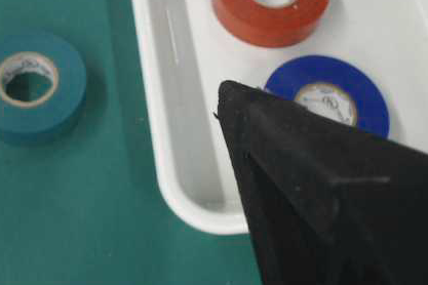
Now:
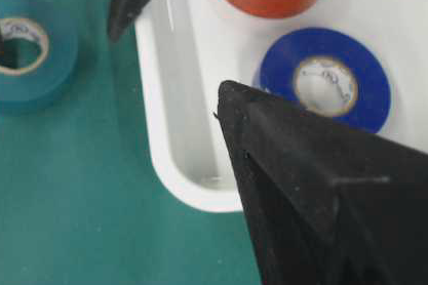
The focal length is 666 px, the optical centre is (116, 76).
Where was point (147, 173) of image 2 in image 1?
[154, 198]
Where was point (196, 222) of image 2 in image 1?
[204, 247]
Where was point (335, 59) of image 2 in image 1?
[334, 86]
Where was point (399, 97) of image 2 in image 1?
[399, 122]
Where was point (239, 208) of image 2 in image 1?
[244, 226]
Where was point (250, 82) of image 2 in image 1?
hidden
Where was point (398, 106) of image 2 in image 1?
[398, 130]
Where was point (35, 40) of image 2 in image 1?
[45, 73]
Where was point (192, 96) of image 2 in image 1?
[197, 125]
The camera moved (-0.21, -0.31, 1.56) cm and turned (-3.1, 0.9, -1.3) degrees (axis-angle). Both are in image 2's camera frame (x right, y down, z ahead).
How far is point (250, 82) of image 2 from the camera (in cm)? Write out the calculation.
In image 1: hidden, so can't triangulate
Estimated depth ≈ 38.5 cm
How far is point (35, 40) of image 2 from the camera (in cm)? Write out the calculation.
In image 1: (45, 73)
Lens distortion: small
Without the rotation = (45, 73) rotated by (3.1, -0.9, 1.3) degrees = (35, 35)
Disparity in y = 35 - 40 = -5 px, too small to triangulate
Estimated depth ≈ 38.5 cm
